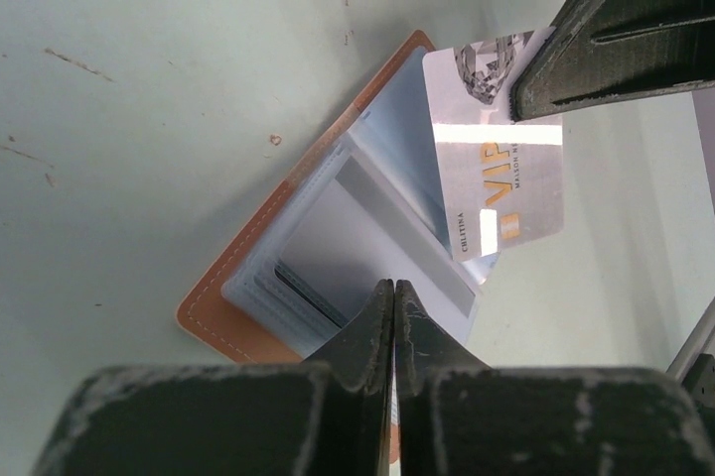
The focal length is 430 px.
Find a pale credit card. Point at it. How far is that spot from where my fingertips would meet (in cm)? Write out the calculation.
Where the fingertips would meet: at (394, 290), depth ≈ 14.9 cm
Pale credit card: at (500, 156), depth ≈ 17.1 cm
Ahead = object depth - fingertip depth = 17.1 - 14.9 = 2.2 cm
Right of the fingertips ≈ 4.2 cm
Down from the fingertips ≈ -5.1 cm
Total distance = √(ahead² + right² + down²) = √(2.2² + 4.2² + (-5.1)²) = 7.0 cm
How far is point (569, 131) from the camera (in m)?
0.289
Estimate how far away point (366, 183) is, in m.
0.160
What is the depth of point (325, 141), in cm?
16.3
